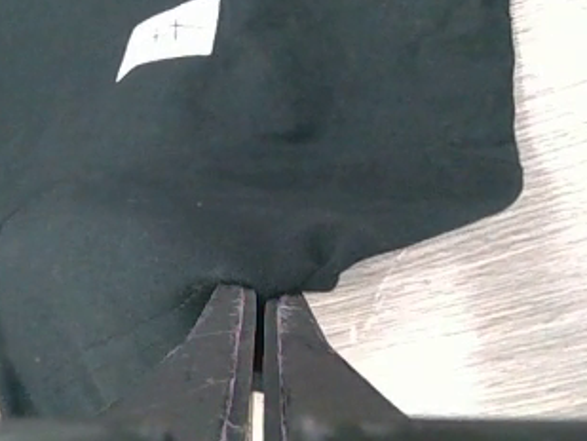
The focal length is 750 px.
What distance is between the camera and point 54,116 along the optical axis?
426mm

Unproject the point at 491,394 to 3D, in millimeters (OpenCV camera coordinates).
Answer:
(90, 80, 343)

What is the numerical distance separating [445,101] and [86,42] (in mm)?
207

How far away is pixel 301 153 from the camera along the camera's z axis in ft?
1.231

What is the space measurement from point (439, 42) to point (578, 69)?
0.064m

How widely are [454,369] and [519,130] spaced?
115 mm

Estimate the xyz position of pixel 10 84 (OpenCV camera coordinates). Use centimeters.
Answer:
(-16.9, -8.1, 43.7)

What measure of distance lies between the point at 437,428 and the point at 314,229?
0.323 m

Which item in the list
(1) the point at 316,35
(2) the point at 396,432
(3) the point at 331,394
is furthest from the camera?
(1) the point at 316,35

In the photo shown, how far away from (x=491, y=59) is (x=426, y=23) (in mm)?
36

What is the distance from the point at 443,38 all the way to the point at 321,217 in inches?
4.09

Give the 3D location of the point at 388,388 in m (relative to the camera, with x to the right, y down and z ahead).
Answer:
(0.045, 0.080, 0.357)

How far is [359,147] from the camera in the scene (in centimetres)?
36.8

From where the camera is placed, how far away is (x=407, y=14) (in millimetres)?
365

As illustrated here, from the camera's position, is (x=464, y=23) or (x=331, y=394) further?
(x=464, y=23)

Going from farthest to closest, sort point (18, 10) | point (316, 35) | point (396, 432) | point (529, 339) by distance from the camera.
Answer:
point (18, 10), point (316, 35), point (529, 339), point (396, 432)

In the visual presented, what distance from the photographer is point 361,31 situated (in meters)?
0.372

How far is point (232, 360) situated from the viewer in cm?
10.0

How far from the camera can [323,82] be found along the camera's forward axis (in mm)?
374

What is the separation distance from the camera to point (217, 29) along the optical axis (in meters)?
0.394

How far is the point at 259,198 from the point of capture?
1.224 ft

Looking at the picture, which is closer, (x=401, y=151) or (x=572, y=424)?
(x=572, y=424)

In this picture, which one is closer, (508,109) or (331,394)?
(331,394)
